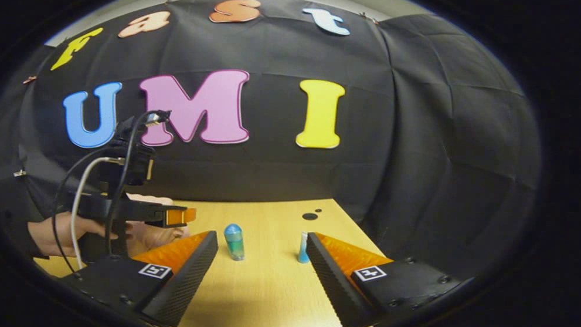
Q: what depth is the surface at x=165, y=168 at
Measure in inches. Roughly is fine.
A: 22 in
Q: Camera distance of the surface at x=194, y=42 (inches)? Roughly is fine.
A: 18 in
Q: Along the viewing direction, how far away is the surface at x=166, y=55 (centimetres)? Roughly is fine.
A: 45 cm
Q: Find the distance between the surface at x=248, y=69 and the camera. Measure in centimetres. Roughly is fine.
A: 55 cm
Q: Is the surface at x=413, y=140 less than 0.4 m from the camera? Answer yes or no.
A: No
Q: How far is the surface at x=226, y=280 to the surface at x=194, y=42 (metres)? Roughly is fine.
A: 0.83 m
